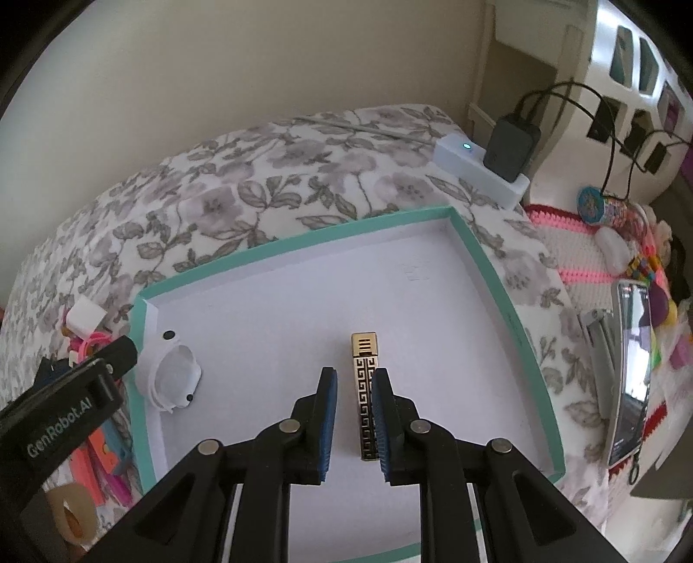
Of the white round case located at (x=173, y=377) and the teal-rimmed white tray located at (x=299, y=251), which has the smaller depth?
white round case
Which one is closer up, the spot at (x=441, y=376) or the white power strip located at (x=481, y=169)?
spot at (x=441, y=376)
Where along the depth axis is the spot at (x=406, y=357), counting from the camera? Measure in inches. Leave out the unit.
7.1
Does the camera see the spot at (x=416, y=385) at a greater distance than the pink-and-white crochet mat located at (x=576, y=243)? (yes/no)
No.
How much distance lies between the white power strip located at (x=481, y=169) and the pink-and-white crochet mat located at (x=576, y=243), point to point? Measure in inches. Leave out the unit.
6.3
